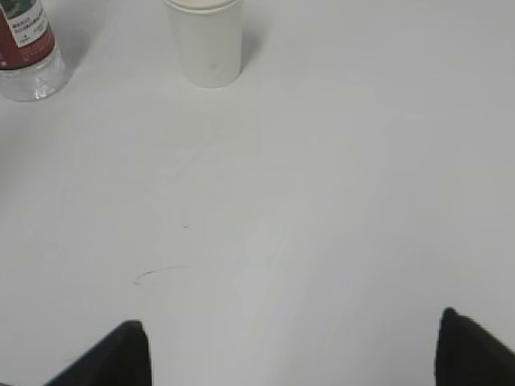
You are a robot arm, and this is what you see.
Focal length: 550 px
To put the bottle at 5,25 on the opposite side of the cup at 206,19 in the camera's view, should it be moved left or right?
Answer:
Right.
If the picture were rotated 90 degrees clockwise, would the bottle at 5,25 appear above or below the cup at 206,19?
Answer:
Above.
